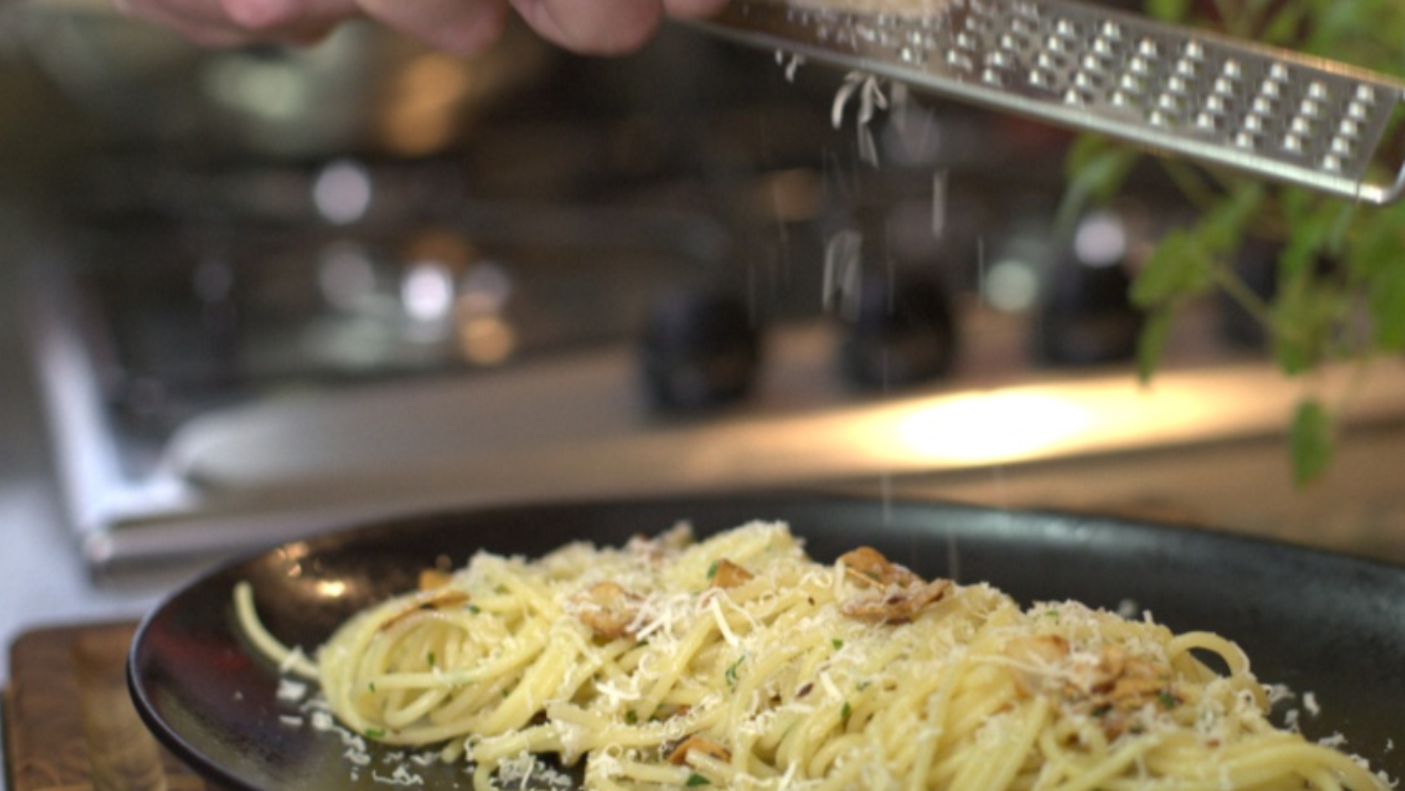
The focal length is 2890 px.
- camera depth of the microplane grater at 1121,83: 65 centimeters
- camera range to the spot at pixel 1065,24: 65 centimeters
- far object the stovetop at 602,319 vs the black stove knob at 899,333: the stovetop
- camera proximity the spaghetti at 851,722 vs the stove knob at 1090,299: the spaghetti
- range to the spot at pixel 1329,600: 68 centimeters
